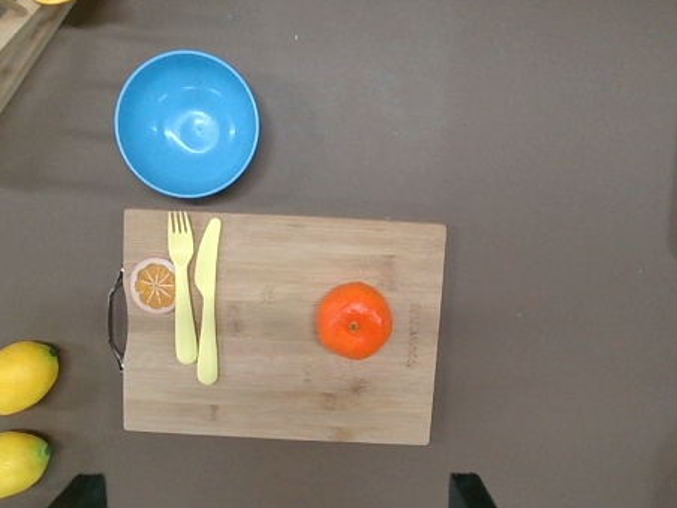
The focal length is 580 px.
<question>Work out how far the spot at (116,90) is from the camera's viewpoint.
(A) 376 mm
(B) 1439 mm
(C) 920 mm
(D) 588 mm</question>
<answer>D</answer>
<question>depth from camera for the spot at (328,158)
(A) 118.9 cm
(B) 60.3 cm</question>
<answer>B</answer>
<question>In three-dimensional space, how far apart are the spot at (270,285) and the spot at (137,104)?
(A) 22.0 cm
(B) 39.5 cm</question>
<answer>A</answer>
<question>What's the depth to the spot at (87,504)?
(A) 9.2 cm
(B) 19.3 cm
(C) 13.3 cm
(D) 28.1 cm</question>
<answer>C</answer>
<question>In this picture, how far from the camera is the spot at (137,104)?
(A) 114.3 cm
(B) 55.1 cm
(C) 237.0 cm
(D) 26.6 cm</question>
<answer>B</answer>
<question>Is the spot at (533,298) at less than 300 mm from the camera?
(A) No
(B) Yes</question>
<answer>A</answer>
